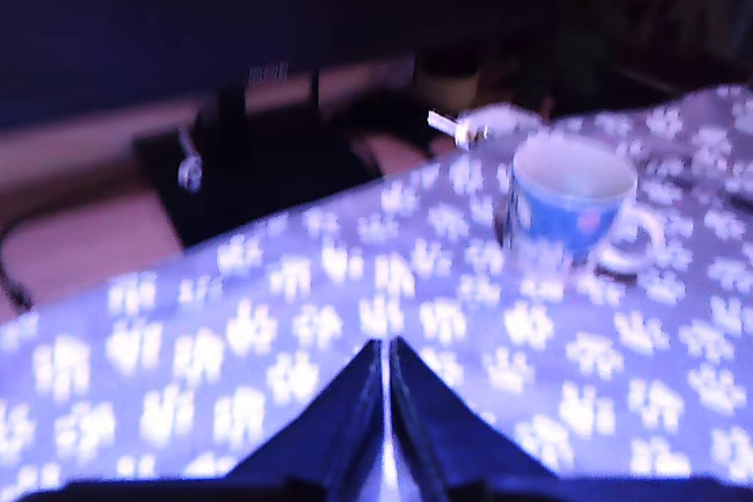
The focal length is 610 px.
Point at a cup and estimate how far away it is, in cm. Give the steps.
Location: (570, 183)
Edges: (583, 139), (583, 269)
Apparent size = 269 - 139 = 130 px
Physical size ≈ 9.6 cm
Depth = focal length * physical size / apparent size = 610 * 9.6 / 130 = 45.0 cm
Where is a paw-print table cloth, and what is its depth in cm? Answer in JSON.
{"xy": [167, 369], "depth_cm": 37.4}
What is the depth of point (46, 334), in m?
0.368
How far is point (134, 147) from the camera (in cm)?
56.2
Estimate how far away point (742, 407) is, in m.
0.367
